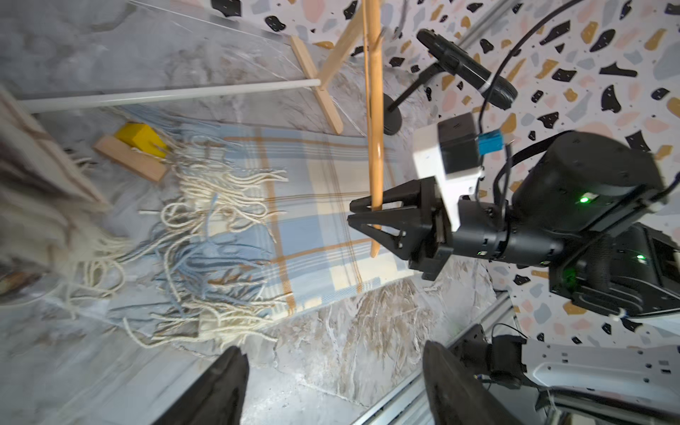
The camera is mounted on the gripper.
* **lateral move to align with the yellow block:** 25.4 cm left
* **distance camera to the yellow block:** 30.9 cm
* **vertical error from the gripper's centerline to the yellow block, wrist view:** 3.9 cm up
